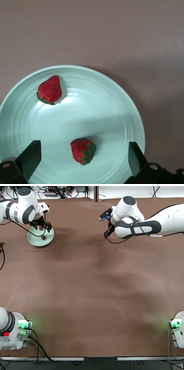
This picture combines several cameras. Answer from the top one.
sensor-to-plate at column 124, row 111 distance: 19.4 cm
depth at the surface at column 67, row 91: 20.7 cm
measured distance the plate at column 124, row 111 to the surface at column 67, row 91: 8.2 cm
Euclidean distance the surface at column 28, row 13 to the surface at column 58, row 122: 16.0 cm
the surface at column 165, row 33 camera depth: 19.9 cm
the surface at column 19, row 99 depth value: 20.4 cm
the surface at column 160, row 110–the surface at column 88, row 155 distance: 11.6 cm
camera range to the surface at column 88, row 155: 18.9 cm
